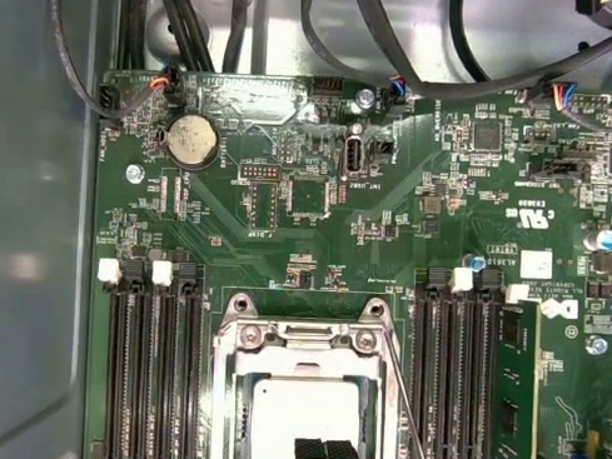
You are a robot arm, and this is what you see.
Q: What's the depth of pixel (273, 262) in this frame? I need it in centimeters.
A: From the viewpoint of this photo, pixel (273, 262) is 20.4 cm away.
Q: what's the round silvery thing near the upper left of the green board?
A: It's a coin cell battery.
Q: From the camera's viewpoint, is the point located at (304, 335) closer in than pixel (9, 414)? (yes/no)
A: No
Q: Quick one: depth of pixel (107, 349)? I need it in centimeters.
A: The depth at pixel (107, 349) is 19.7 cm.
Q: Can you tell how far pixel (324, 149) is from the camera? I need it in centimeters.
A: Looking through the camera, pixel (324, 149) is about 20.9 cm away.
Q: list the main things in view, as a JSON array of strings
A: ["green motherboard", "CPU in socket", "metal socket frame", "memory slots", "memory module", "coin cell battery", "black cables", "metal chassis", "black gripper tips"]
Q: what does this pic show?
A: A top-down view of a green motherboard in a metal chassis, with a CPU socket between banks of memory slots, cables along the top and black gripper tips at the bottom edge.
